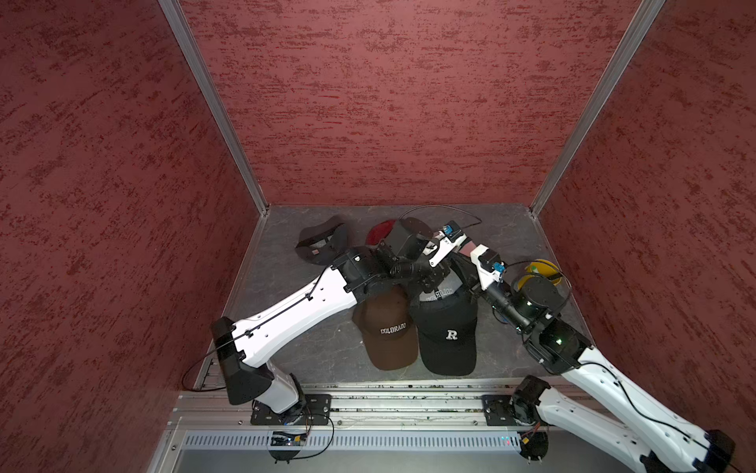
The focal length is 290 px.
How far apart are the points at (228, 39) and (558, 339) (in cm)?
106.6
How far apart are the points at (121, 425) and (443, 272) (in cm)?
75.2
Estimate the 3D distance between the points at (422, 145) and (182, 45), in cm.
74.9
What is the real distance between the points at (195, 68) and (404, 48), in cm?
59.8
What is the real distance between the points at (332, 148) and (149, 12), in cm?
55.6
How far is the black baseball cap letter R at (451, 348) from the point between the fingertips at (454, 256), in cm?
34.9
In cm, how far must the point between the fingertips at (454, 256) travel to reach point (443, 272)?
11.0
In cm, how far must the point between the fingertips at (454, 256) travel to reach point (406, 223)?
22.4
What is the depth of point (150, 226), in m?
0.68
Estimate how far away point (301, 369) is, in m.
0.82
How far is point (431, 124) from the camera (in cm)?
96.1
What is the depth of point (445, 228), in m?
0.53
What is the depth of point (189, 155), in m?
0.81
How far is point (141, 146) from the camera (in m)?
0.65
